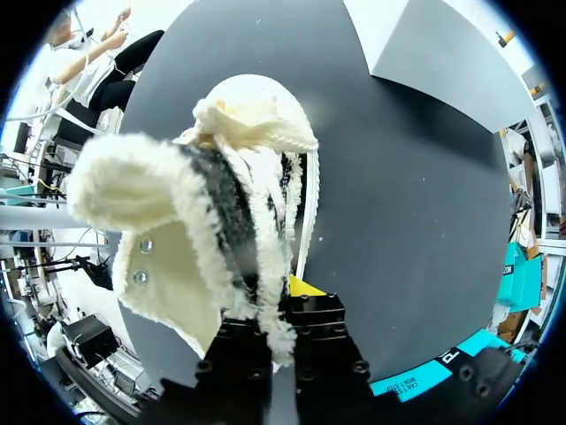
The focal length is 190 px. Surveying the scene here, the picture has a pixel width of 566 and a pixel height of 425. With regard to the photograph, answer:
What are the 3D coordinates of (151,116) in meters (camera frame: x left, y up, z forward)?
(0.169, 0.120, 0.169)

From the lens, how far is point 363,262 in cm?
15.6

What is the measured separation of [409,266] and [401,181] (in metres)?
0.087

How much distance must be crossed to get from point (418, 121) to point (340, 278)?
0.643ft

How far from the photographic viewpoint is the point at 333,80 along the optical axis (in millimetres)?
159

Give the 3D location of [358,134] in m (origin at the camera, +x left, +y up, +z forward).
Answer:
(-0.071, 0.074, 0.158)

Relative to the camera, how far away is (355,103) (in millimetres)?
158

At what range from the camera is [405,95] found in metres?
0.157

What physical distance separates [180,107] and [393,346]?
381mm

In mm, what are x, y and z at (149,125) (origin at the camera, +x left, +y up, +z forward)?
(169, 107, 168)

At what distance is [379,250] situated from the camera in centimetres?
15.6

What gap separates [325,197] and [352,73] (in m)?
0.149

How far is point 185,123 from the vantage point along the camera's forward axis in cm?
16.5

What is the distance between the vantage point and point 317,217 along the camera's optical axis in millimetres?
158

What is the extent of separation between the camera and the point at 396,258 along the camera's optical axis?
15.5 cm

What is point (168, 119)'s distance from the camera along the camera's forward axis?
0.546 ft

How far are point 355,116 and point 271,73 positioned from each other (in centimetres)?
10.3

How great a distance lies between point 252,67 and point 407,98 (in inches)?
7.32
